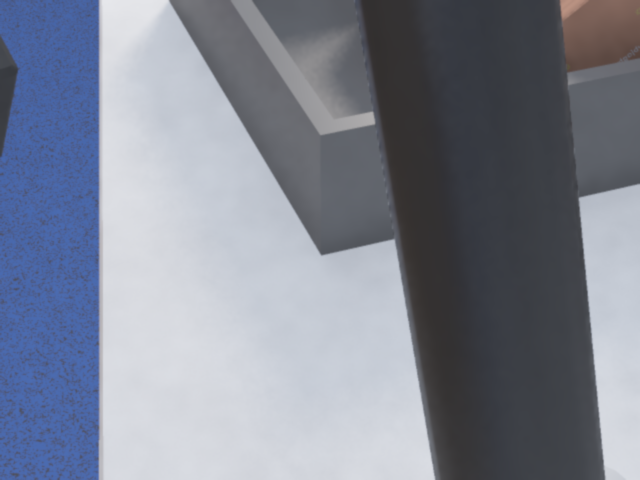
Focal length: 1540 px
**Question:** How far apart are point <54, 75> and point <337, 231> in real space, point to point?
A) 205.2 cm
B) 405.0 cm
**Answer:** A

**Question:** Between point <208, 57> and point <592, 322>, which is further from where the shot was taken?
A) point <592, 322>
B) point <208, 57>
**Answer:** B

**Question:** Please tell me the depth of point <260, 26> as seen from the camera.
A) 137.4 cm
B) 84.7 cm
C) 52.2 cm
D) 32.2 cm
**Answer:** B

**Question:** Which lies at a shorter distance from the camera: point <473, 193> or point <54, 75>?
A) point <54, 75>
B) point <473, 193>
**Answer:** B

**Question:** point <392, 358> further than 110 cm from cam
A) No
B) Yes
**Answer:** A

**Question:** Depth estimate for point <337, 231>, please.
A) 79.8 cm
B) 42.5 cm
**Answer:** A

